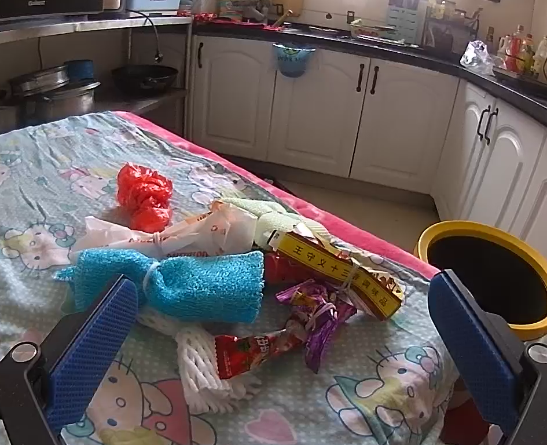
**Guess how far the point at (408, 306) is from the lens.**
From the look of it, the point at (408, 306) is 1.1 feet from the camera.

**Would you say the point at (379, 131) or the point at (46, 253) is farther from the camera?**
Measured from the camera, the farther of the point at (379, 131) and the point at (46, 253) is the point at (379, 131).

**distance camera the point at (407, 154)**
The z-distance from the camera to the point at (407, 154) is 5.1 feet.

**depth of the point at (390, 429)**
In camera coordinates, the point at (390, 429) has a depth of 0.7 feet.

